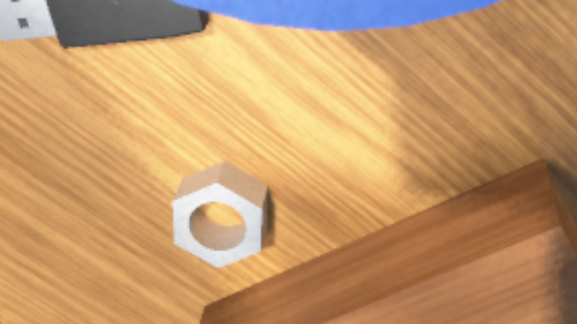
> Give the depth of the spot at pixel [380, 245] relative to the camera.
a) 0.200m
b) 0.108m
a)
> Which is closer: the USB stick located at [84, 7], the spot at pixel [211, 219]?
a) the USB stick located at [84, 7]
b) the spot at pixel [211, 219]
a)
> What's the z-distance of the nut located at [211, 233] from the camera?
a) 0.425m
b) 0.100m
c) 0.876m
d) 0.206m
d)
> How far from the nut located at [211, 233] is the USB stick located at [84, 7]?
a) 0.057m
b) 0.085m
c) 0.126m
a)
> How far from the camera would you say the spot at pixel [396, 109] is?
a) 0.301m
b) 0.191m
b)
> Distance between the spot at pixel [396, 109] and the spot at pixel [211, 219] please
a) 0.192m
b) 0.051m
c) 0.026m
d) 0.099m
b)
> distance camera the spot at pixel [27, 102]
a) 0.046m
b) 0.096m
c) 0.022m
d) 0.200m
d)
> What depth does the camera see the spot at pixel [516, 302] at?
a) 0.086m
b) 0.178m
b)
